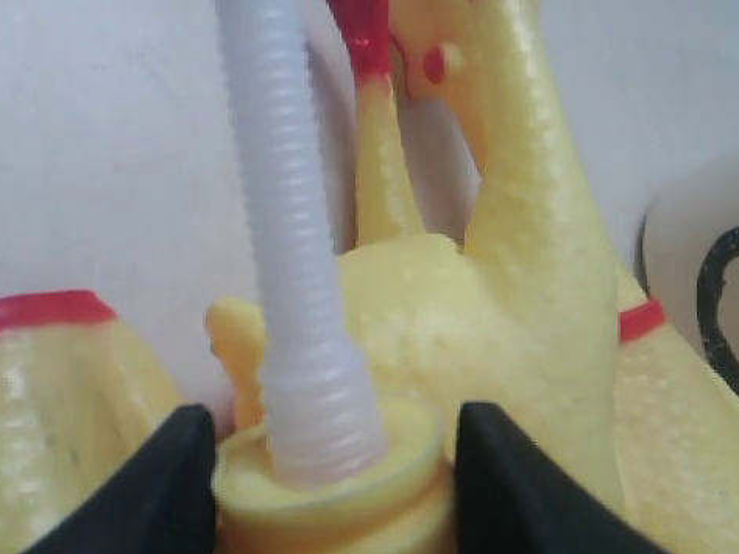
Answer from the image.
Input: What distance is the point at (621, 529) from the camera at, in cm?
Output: 8.3 centimeters
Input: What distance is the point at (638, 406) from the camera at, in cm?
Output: 20.8 centimeters
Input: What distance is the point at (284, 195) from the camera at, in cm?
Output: 10.2 centimeters
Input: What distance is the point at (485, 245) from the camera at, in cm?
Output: 16.9 centimeters
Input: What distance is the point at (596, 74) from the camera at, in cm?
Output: 33.3 centimeters
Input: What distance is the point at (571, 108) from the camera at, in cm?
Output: 31.7 centimeters
